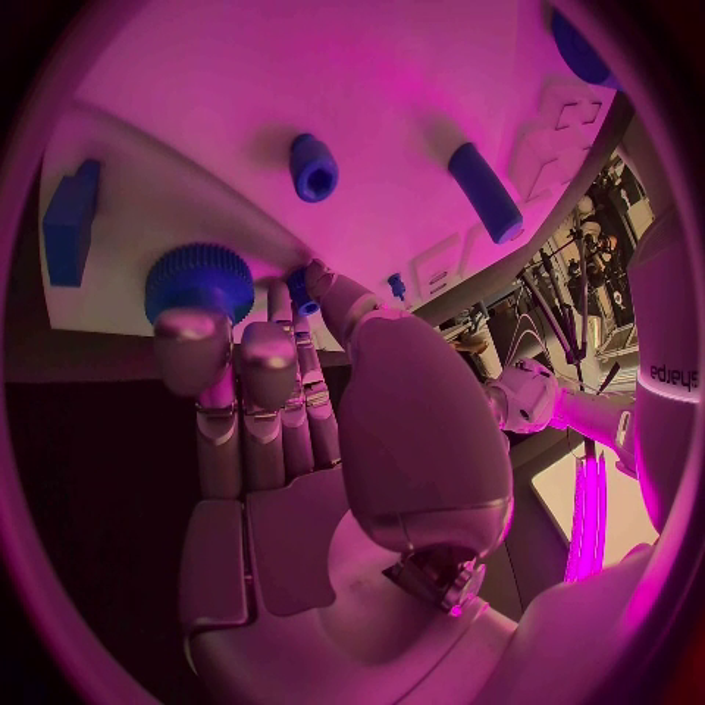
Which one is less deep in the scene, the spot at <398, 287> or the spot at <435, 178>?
Of the spot at <398, 287> and the spot at <435, 178>, the shallower in depth is the spot at <435, 178>.

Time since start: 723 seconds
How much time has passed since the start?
723 seconds have passed since the start.

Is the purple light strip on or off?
The purple light strip is on.

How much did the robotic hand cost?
Can't tell from the photo.

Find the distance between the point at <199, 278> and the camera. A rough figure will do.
The point at <199, 278> is at a depth of 7 centimetres.

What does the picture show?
A robotic hand reaches toward blue parts on a pale surface under pink-purple light, with another robot arm and equipment in the background.

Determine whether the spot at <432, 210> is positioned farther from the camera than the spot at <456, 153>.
Yep

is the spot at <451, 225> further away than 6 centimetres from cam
Yep

